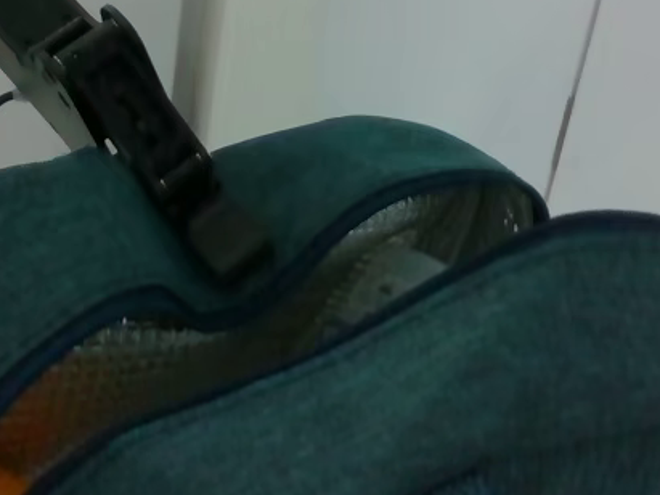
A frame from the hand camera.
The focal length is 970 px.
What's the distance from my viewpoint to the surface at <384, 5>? Approx. 0.793 m
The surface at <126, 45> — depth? Approx. 0.300 m
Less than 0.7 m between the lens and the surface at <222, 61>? No
